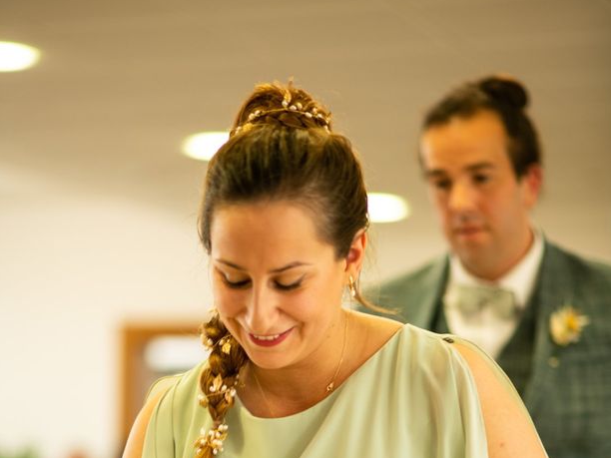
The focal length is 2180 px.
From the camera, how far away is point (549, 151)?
1290 cm

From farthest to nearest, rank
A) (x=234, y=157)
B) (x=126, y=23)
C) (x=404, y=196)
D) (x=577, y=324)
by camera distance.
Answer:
(x=404, y=196) > (x=126, y=23) > (x=577, y=324) > (x=234, y=157)

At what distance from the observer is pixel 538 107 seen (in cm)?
1117

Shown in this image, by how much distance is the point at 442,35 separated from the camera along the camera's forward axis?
8917mm

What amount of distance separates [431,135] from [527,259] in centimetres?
44

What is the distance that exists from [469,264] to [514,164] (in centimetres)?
32

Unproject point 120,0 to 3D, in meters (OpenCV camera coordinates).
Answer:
(-0.67, -0.83, 7.94)

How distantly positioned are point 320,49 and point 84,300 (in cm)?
958

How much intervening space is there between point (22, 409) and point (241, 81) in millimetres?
8890

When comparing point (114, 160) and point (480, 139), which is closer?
point (480, 139)

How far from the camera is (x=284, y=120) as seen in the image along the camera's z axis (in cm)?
348

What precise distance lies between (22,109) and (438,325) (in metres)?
5.68

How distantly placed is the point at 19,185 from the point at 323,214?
41.6ft

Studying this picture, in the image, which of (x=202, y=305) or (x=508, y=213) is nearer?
(x=508, y=213)

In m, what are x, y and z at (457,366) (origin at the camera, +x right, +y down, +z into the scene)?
(0.24, 0.22, 3.44)

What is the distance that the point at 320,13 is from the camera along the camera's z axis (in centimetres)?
823

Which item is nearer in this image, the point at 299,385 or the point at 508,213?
the point at 299,385

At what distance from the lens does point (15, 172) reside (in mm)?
14620

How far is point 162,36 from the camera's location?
8.72 meters

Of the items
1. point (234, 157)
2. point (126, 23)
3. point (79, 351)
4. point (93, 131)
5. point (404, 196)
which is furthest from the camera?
point (79, 351)

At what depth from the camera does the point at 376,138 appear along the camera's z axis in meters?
12.3

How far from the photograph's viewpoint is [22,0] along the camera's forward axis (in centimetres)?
806

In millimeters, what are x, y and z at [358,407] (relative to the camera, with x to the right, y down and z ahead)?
(88, 293, 3576)
